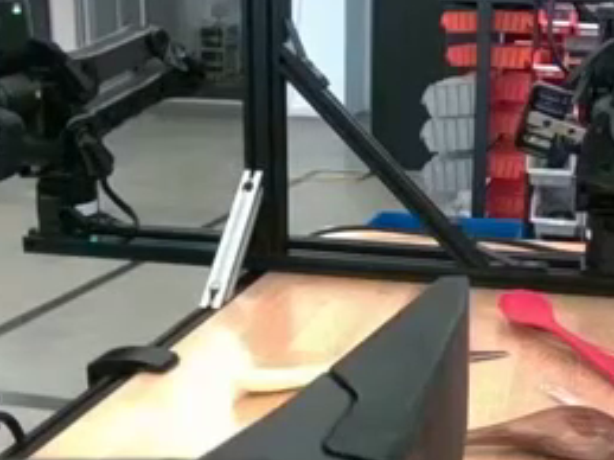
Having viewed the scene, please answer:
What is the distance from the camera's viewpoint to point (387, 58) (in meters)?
4.507

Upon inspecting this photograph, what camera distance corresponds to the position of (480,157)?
274.4 cm

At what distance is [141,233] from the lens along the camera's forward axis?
88.5 cm

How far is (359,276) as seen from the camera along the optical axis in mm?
783

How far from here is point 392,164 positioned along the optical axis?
75.0 cm

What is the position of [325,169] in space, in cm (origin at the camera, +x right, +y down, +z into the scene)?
(13.4, -37.1, 473.3)

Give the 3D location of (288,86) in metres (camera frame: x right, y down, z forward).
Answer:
(-0.017, -0.151, 0.816)

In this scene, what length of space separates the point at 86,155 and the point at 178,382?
0.350m

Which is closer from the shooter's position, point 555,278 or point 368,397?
point 368,397

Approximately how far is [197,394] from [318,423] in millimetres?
515

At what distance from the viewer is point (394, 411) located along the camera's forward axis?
6.7 cm

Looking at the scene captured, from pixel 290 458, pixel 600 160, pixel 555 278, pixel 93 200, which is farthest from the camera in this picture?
pixel 93 200

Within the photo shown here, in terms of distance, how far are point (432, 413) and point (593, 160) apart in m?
0.526

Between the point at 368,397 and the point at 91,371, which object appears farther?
the point at 91,371

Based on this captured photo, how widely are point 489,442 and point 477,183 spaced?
2385 millimetres

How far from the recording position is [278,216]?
0.802m

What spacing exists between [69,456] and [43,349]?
241.7cm

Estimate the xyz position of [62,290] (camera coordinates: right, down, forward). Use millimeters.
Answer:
(-924, 227, 3312)

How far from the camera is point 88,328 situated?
2.947 m

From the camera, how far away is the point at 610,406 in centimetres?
50.6

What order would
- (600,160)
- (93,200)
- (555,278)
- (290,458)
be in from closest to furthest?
1. (290,458)
2. (600,160)
3. (555,278)
4. (93,200)

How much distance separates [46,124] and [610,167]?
22.06 inches

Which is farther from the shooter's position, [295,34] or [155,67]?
[155,67]
